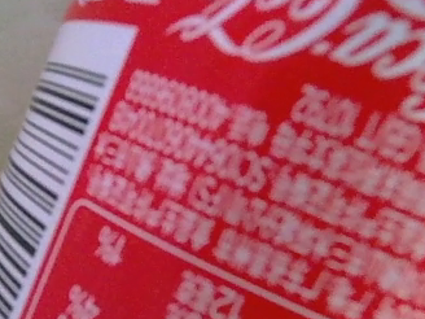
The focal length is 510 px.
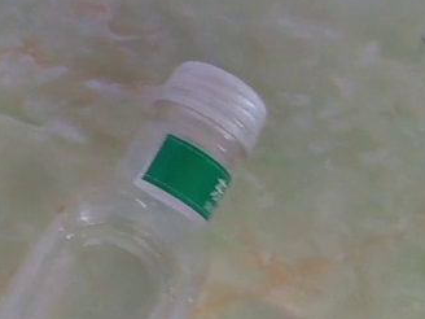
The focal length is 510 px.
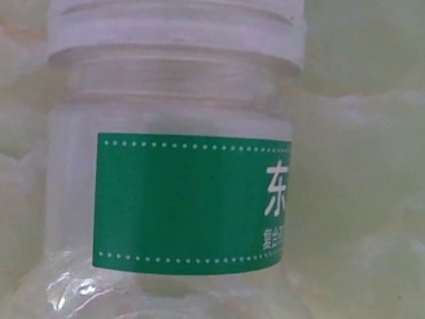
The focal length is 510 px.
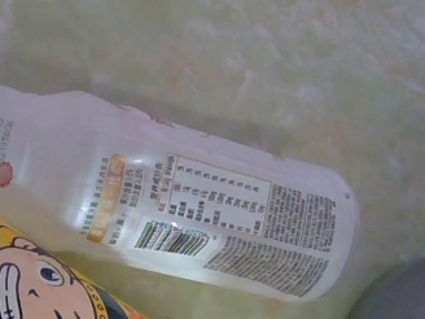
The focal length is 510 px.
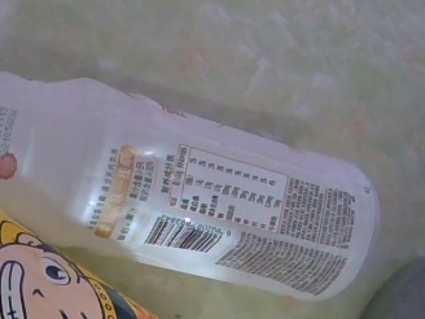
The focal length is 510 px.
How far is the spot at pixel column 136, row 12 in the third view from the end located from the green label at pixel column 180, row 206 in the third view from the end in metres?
Roughly 0.033 meters.
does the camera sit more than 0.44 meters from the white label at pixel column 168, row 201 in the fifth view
No.
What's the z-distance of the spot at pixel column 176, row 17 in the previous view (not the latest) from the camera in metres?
Its depth is about 0.309 meters.
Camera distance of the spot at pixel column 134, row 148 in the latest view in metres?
Somewhere near 0.183 meters.
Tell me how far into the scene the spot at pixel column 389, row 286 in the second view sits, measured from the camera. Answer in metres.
Depth: 0.232 meters.
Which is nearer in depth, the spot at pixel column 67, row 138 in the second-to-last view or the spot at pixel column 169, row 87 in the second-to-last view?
Closer: the spot at pixel column 67, row 138 in the second-to-last view
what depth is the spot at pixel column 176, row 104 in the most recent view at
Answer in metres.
0.275 meters from the camera.
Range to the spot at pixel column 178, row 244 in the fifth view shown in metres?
Its depth is about 0.197 meters.
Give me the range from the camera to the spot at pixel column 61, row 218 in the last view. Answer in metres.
0.177 meters from the camera.
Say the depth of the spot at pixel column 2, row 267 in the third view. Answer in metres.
Its depth is about 0.116 meters.
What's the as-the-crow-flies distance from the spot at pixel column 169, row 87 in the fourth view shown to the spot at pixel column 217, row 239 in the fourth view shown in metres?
It's about 0.114 meters.
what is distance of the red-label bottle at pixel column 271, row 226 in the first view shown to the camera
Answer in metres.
It's about 0.050 meters away.
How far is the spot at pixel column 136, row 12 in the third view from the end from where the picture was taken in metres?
Approximately 0.086 meters.
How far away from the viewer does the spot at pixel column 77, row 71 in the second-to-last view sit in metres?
Around 0.266 meters.
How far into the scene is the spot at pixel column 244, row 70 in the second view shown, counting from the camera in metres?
It's 0.236 meters away.
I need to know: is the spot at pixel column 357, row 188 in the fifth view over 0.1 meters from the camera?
Yes.
